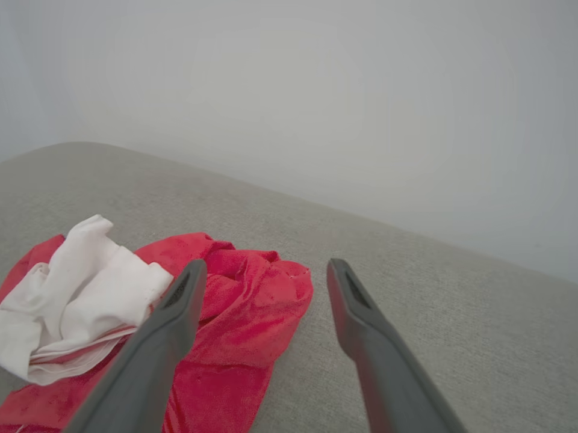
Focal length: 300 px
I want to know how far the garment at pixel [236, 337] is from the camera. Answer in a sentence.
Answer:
It's roughly 17.6 cm from the lens.
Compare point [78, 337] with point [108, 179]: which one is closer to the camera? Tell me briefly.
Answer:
Point [78, 337], I think.
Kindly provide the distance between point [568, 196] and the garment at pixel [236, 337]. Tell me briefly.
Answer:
About 52.4 cm.
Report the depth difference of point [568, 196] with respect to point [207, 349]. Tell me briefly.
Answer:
Looks like 28.4 cm.
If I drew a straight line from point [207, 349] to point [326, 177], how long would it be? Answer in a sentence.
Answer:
They're about 44.4 cm apart.
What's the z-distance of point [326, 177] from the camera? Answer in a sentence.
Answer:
That's 57.3 cm.
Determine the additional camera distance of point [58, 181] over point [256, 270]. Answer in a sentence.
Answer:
Point [58, 181] sits 19.8 cm further back.
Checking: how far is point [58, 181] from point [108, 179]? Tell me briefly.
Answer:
Roughly 6.8 cm in a straight line.
